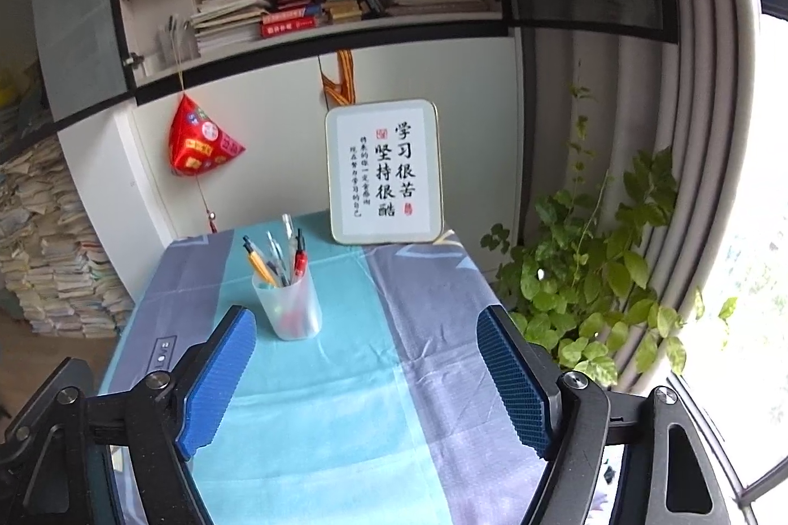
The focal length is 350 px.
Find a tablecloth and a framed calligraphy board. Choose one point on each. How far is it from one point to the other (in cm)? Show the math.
Tablecloth: pixel (337, 418), depth ≈ 32.1 cm
Framed calligraphy board: pixel (385, 170), depth ≈ 57.6 cm
Offset across the image ≈ 29.3 cm
Depth offset = 57.6 - 32.1 = 25.5 cm
Straight-line distance = √(offset across the image² + depth offset²) = √(29.3² + 25.5²) = 38.8 cm
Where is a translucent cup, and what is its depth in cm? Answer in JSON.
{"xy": [289, 306], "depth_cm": 39.5}
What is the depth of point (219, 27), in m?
0.731
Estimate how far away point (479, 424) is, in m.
0.288
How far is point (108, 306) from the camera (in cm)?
103.3
